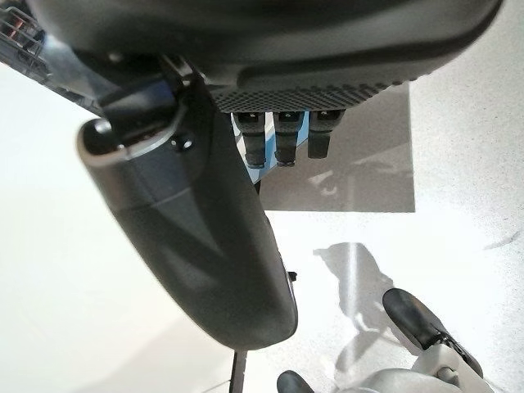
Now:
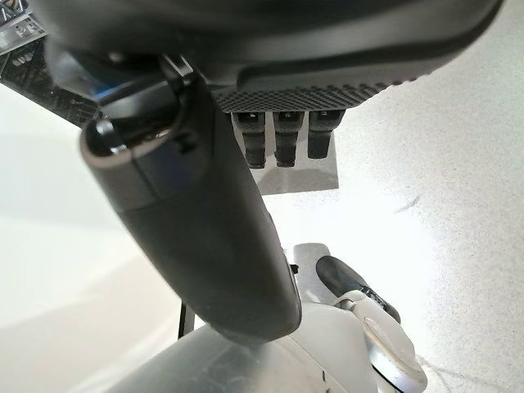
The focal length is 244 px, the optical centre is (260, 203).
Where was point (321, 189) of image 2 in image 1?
[393, 211]
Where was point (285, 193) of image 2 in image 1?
[350, 211]
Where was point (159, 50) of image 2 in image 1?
on the gripper
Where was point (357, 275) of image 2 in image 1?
[434, 317]
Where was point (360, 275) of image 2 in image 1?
[435, 315]
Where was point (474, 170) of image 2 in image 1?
out of view
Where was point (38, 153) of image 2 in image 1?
hidden
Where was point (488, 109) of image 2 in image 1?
out of view
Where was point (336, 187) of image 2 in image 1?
[412, 210]
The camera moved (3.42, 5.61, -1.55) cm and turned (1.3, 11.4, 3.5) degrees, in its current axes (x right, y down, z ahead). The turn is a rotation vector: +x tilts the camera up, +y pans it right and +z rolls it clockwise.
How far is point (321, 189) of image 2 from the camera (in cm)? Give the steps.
In image 1: (393, 211)
Lens distortion: small
Without the rotation = (393, 211) rotated by (-1.3, -11.4, -3.5) degrees = (336, 210)
Shift in y = 210 − 189 = 21 px
Pixels from centre = 210 − 203 = 7 px
Depth = (focal length × move down − pixels from centre × move ahead) / shift = (244 × 5.61 − 7 × (-1.55)) / 21 = (1368.84 − (-10.85)) / 21 = 1379.69 / 21 = 65.7 cm
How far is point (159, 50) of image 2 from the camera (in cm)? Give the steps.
In image 1: it moves with the camera, so can't triangulate
Depth by eye ≈ 4.8 cm
